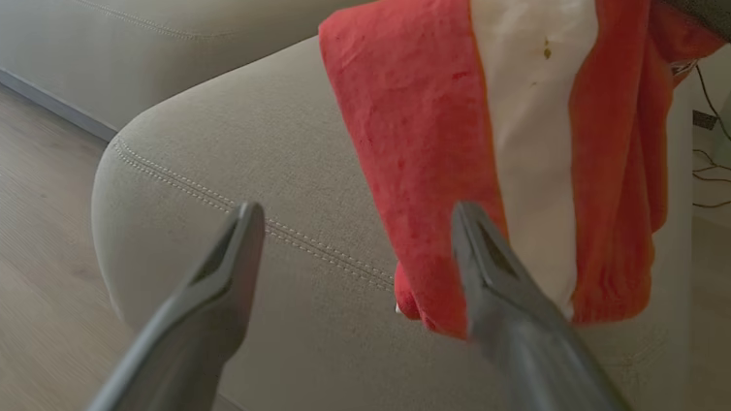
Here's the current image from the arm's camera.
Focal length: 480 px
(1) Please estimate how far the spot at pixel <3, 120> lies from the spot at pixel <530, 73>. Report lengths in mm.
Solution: about 1343 millimeters
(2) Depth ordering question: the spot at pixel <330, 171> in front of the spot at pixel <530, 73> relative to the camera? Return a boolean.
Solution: false
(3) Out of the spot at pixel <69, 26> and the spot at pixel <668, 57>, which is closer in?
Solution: the spot at pixel <668, 57>
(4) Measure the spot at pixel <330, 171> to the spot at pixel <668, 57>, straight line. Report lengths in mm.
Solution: about 289 millimeters
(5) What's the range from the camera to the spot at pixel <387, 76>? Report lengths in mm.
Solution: about 179 millimeters
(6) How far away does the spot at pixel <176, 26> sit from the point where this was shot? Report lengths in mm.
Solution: about 738 millimeters
